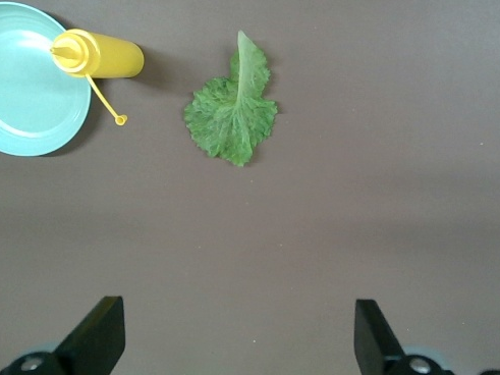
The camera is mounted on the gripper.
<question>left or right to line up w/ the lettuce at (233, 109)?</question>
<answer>left</answer>
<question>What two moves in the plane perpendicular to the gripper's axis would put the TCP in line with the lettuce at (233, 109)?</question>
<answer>left by 3.3 centimeters and up by 9.1 centimeters</answer>
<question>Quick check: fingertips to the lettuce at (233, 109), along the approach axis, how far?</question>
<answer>roughly 37.2 centimeters</answer>
